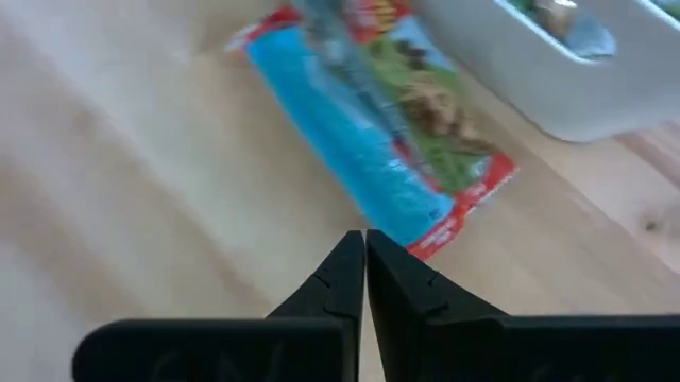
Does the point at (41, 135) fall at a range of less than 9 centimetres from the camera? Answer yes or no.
no
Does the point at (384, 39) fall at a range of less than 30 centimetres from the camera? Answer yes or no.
yes
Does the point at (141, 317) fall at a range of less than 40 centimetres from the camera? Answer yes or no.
yes
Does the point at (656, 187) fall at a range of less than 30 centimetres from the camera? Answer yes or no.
yes
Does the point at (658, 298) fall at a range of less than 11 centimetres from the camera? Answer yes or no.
no
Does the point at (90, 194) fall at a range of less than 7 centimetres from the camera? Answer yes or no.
no
